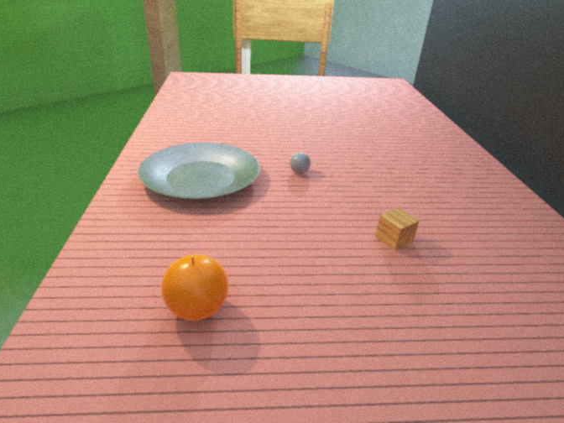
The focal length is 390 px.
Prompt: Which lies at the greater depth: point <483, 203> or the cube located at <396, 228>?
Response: point <483, 203>

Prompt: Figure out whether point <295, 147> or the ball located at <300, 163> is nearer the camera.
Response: the ball located at <300, 163>

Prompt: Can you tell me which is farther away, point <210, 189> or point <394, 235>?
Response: point <210, 189>

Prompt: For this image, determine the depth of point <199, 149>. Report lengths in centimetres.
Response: approx. 77.1 centimetres

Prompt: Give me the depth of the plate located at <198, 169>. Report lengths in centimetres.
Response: approx. 72.7 centimetres

